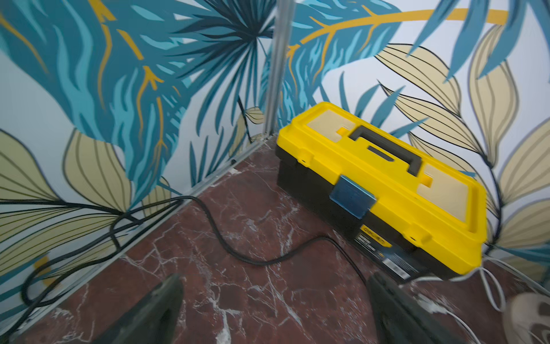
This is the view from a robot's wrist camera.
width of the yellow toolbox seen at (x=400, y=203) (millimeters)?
Probably around 214 millimeters.

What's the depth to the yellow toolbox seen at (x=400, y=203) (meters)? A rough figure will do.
I'd say 0.29 meters.

